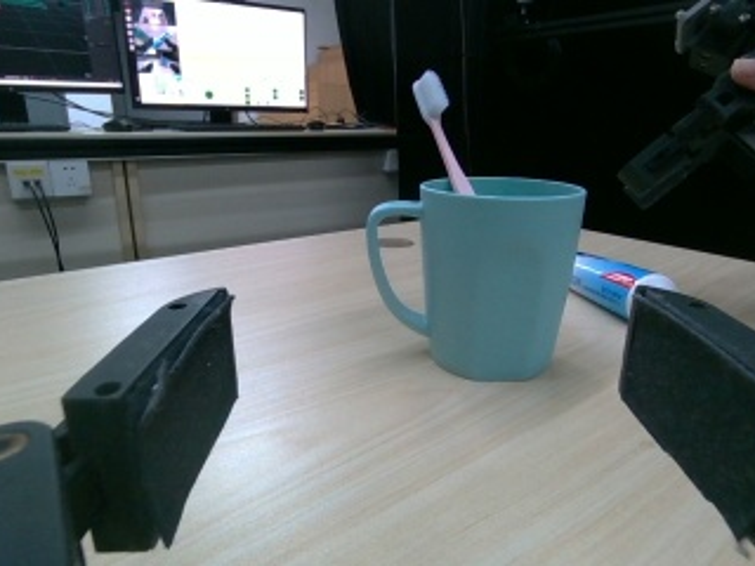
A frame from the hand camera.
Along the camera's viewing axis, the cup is 25.3 centimetres out.
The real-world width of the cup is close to 10.6 centimetres.
